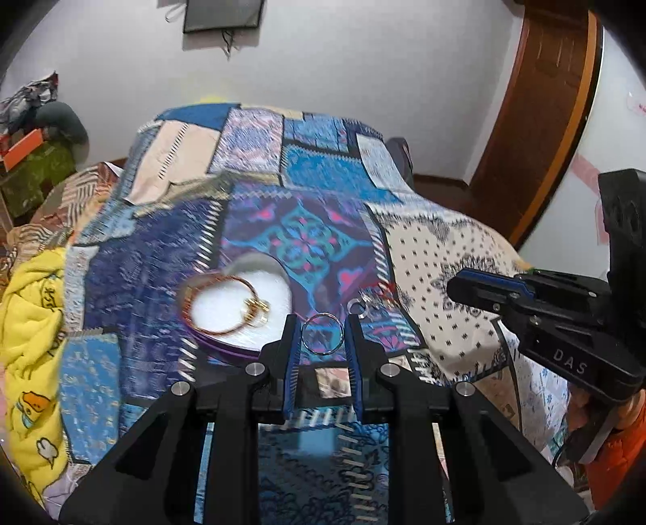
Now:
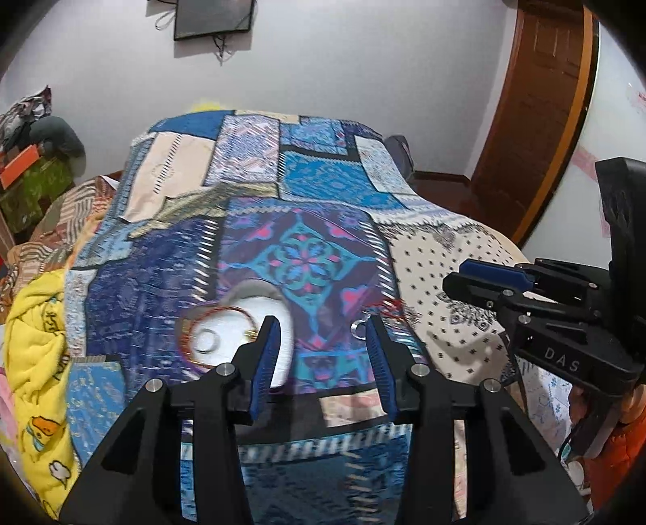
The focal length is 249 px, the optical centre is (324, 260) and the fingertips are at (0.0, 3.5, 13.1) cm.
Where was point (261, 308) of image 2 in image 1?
[262, 281]
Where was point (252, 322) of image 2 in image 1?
[252, 291]
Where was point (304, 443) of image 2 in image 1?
[298, 412]
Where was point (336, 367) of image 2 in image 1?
[331, 341]
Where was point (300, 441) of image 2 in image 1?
[294, 410]
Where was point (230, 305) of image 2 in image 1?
[232, 276]
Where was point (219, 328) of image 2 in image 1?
[220, 297]
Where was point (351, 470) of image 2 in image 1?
[345, 443]
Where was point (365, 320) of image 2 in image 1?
[359, 301]
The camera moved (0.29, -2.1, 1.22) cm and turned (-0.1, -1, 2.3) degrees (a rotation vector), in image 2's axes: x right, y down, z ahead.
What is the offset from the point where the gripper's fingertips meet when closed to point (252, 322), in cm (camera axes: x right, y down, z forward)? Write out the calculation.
Match in image 1: (252, 291)
Lens distortion: small
With the camera's turn undone = (252, 291) rotated by (0.1, 1, -2.3) degrees = (258, 293)
Disparity in y = 293 - 322 = -29 px
Pixels from centre = 293 - 260 = 33 px
Depth = (focal length * move down - pixels from centre * move ahead) / disparity = (249 * (-2.1) - 33 * 1.22) / (-29) = (-522.9 - 40.26) / (-29) = -563.16 / (-29) = 19.4 cm
Right of the camera ~ -5.9 cm
Down from the camera ~ 5.1 cm
From the fingertips = (right, down, depth) - fingertips = (-5.9, 5.1, 19.4) - (0.0, 3.5, 13.1) = (-5.9, 1.6, 6.3) cm
Between the fingers? no
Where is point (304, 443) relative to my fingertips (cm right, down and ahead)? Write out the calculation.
Match in image 1: (298, 412)
Lens distortion: too large to triangulate
Depth ~ 14.3 cm
Right of the camera ~ -1.4 cm
Down from the camera ~ 13.2 cm
From the fingertips = (right, down, depth) - fingertips = (-1.4, 13.2, 14.3) - (0.0, 3.5, 13.1) = (-1.4, 9.7, 1.2) cm
Between the fingers? no
